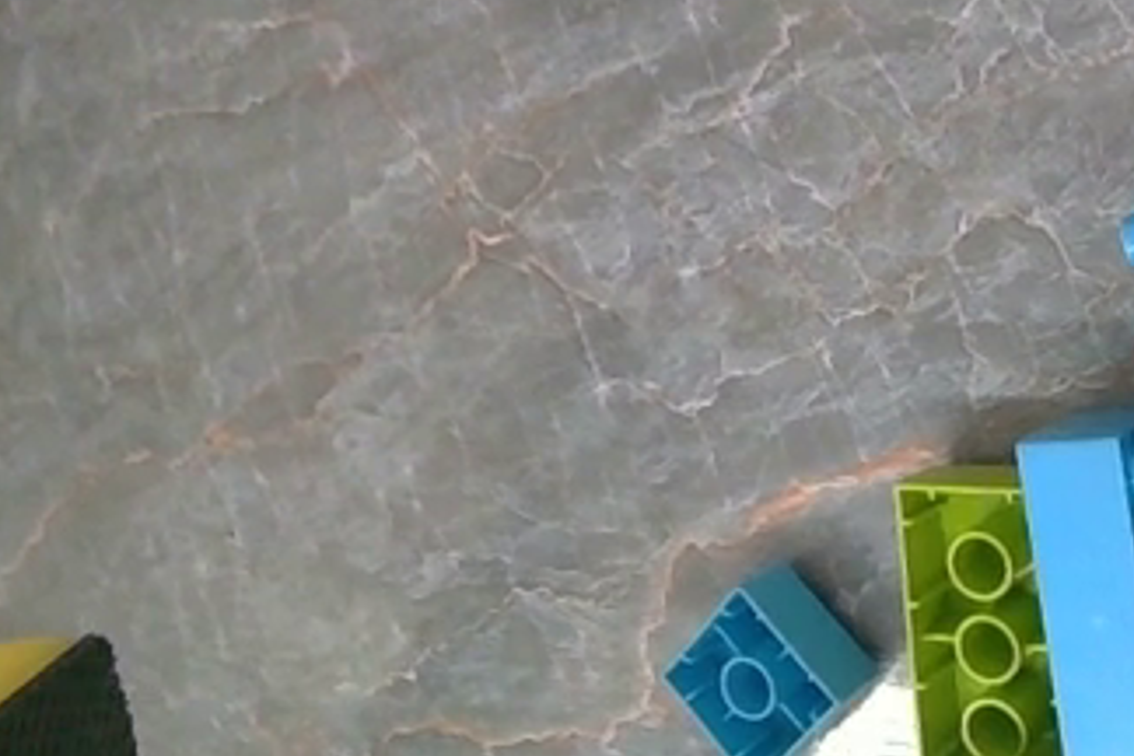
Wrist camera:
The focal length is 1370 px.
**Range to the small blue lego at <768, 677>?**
around 0.284 metres

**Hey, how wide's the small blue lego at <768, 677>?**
around 0.038 metres

